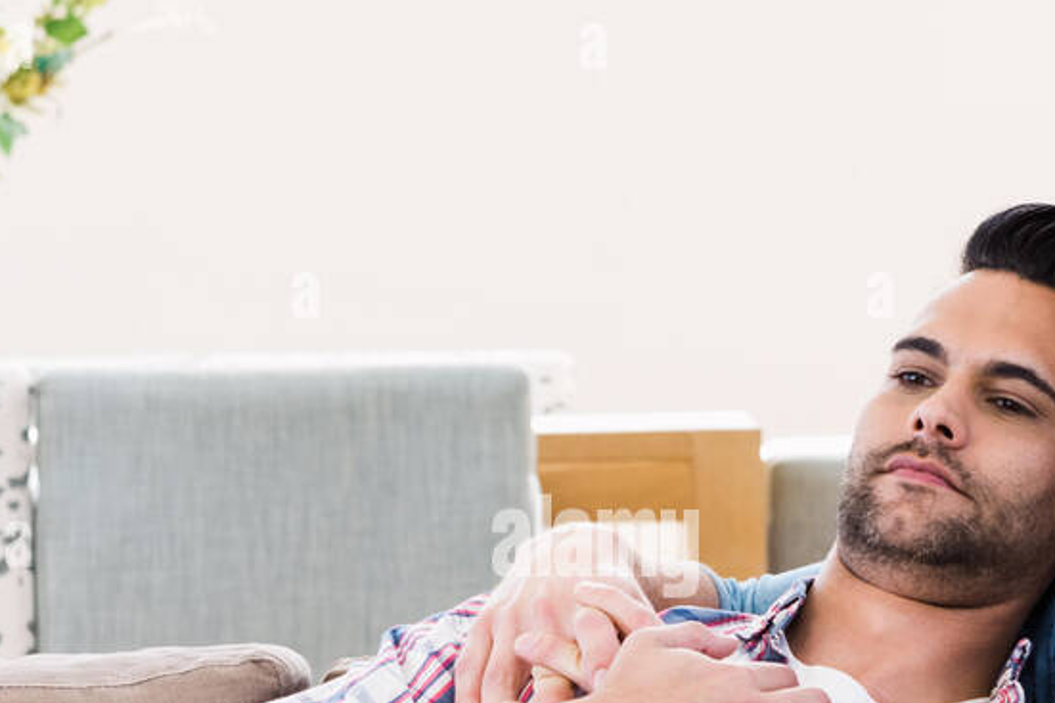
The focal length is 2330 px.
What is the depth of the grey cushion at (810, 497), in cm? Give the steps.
Edges: (805, 438), (809, 565)
Actual size ≈ 15.8 cm
Size in the image = √((809 − 805)² + (565 − 438)²) = 127 px
Depth = focal length × actual size ÷ size in the image = 2330 × 15.8 ÷ 127 = 289.9 cm
